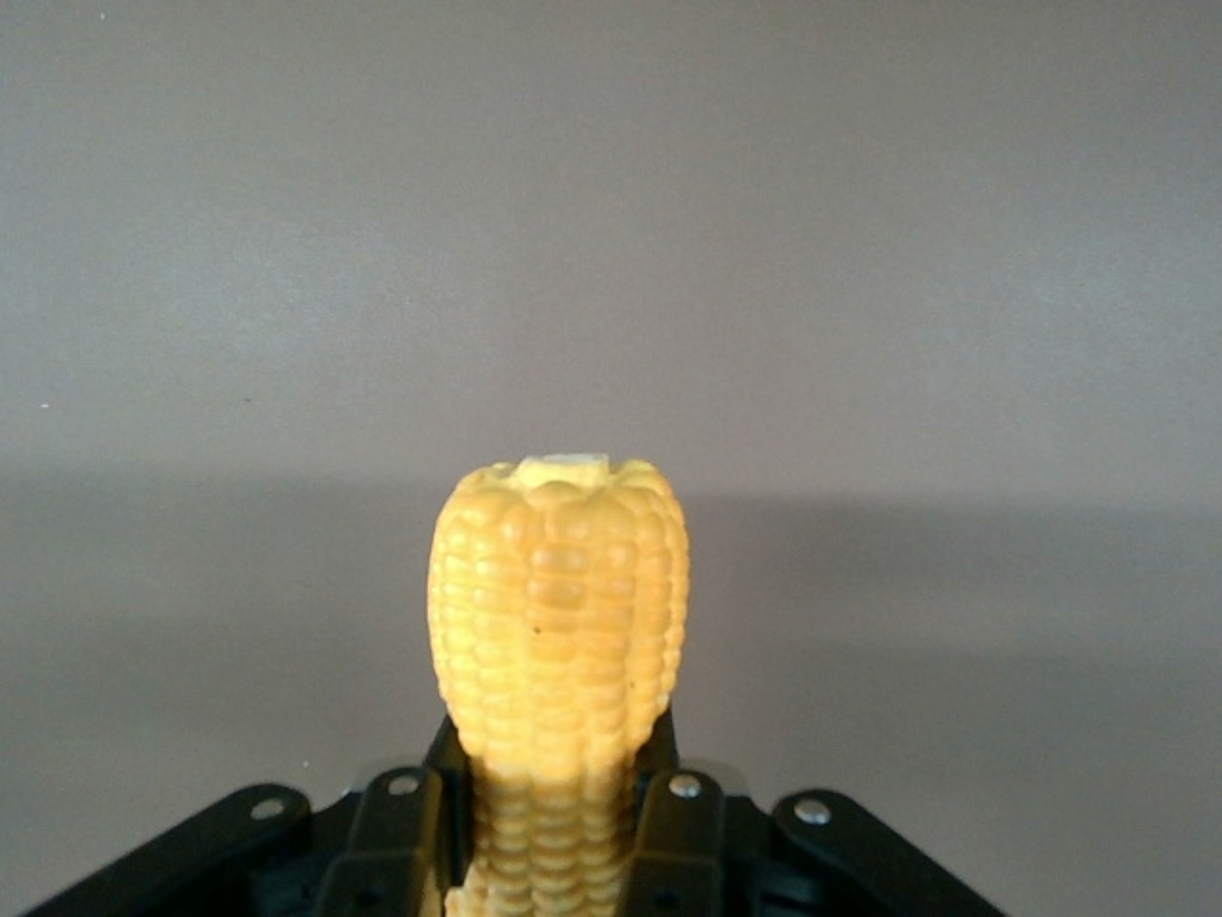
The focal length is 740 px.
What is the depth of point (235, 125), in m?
0.273
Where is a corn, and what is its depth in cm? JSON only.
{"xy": [558, 564], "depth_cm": 12.3}
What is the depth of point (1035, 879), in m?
0.286
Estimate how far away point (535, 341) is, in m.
0.275
